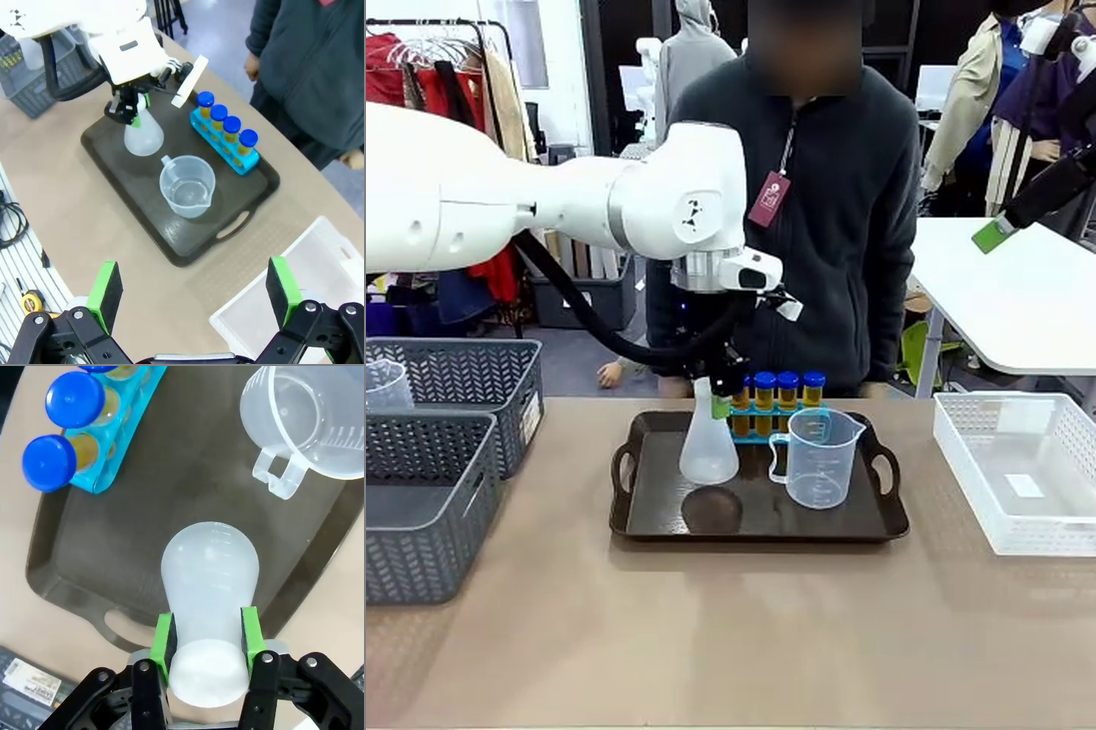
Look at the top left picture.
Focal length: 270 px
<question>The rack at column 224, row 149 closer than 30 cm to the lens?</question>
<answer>no</answer>
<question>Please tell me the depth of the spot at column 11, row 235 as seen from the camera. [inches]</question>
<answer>The depth is 28.4 in.</answer>
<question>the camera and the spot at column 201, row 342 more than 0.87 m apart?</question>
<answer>no</answer>
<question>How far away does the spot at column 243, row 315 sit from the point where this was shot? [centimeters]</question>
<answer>Close to 49.8 cm.</answer>
